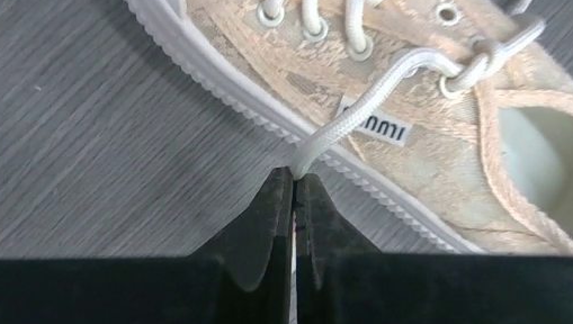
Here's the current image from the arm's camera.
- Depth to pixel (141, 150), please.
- 8 in
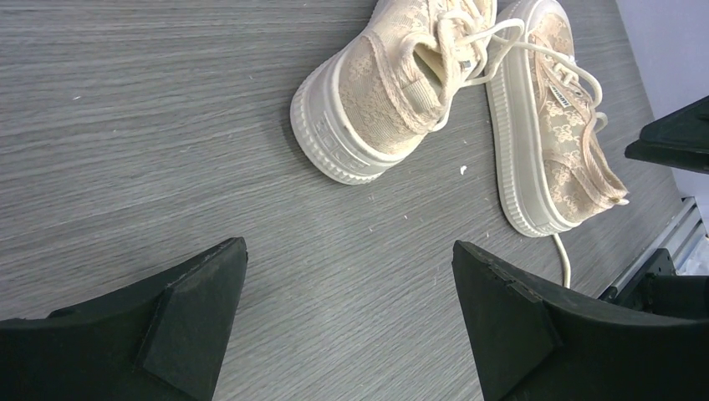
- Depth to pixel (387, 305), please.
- 10 in
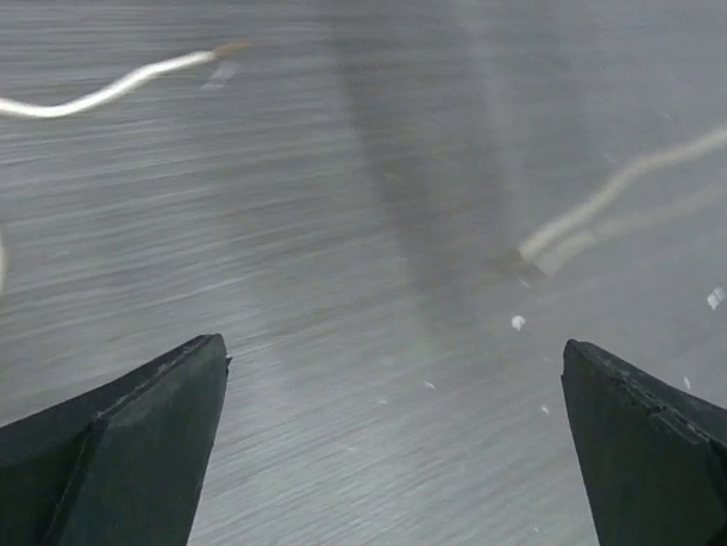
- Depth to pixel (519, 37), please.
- 18 in
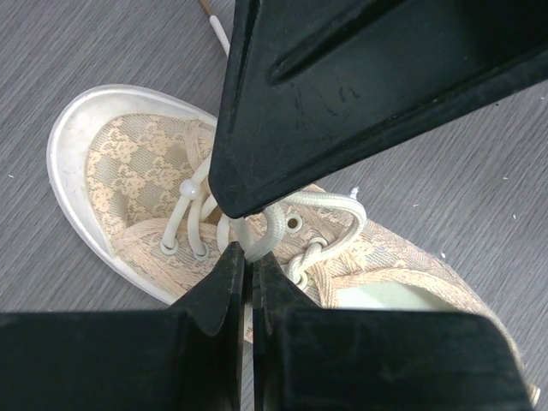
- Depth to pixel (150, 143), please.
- 7 in
